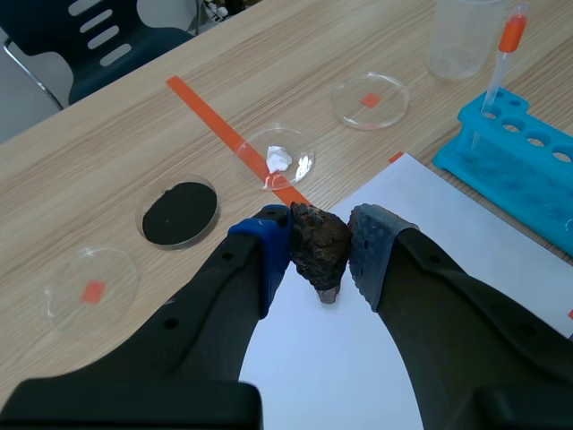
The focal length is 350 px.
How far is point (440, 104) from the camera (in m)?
0.41
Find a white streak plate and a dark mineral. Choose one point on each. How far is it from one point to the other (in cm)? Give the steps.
White streak plate: pixel (421, 208), depth ≈ 33.7 cm
Dark mineral: pixel (316, 259), depth ≈ 13.2 cm
Difference in the image plane ≈ 11.9 cm
Depth difference = 33.7 - 13.2 = 20.5 cm
Straight-line distance = √(difference in the image plane² + depth difference²) = √(11.9² + 20.5²) = 23.7 cm
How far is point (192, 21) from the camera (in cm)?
167.6
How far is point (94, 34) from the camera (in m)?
0.98
